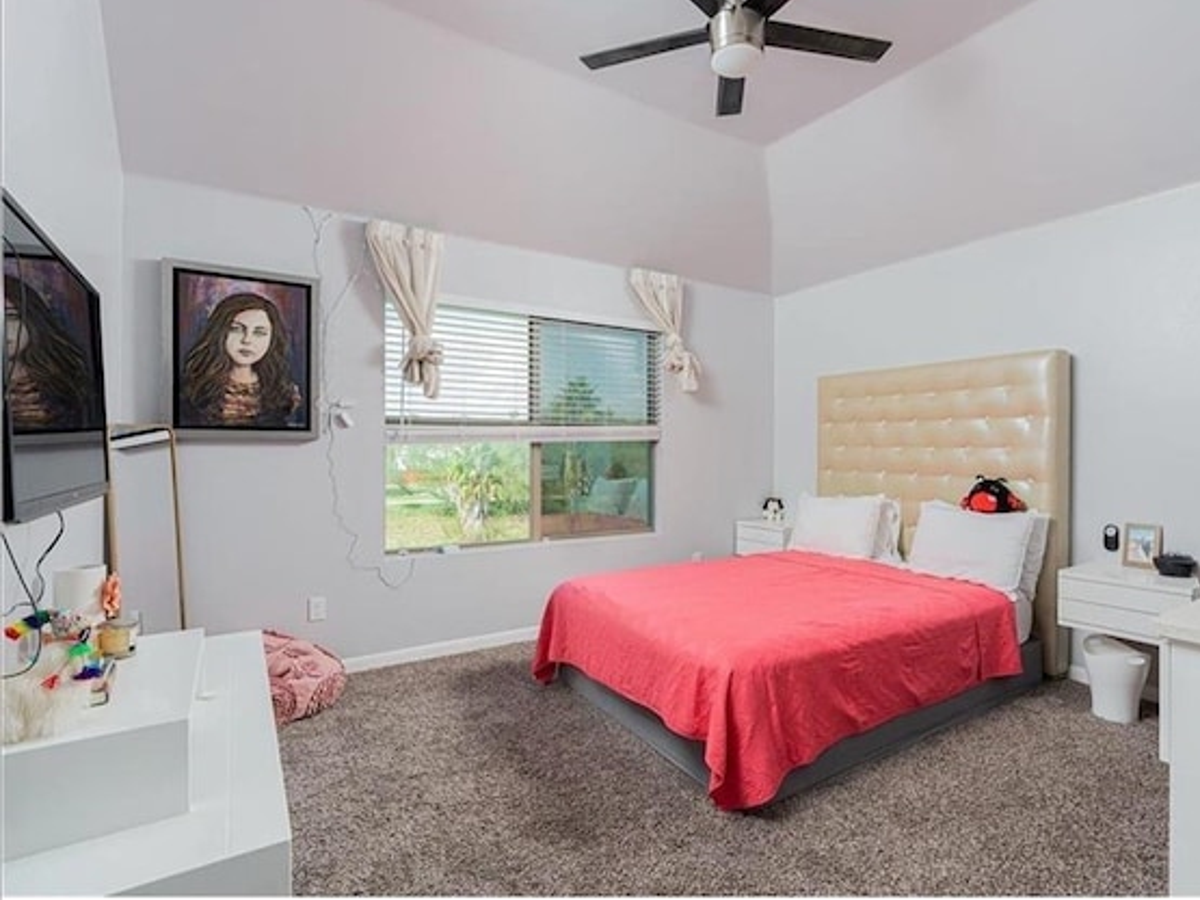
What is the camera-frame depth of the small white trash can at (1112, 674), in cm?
280.1
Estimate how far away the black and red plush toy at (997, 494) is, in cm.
346.1
